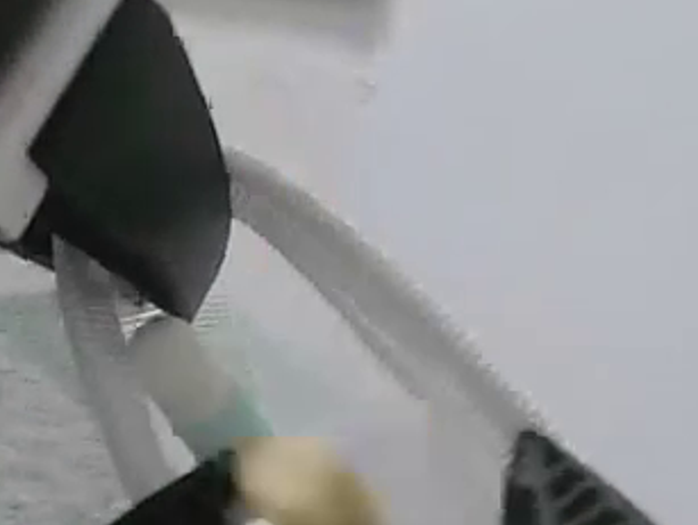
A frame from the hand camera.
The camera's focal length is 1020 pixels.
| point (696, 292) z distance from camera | 46.0 centimetres |
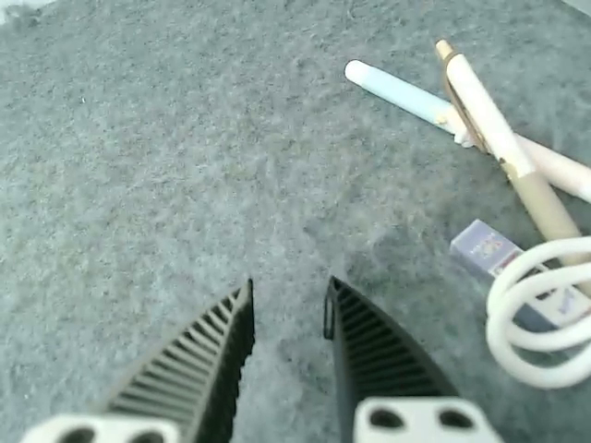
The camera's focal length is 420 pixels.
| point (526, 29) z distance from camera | 21.2 centimetres |
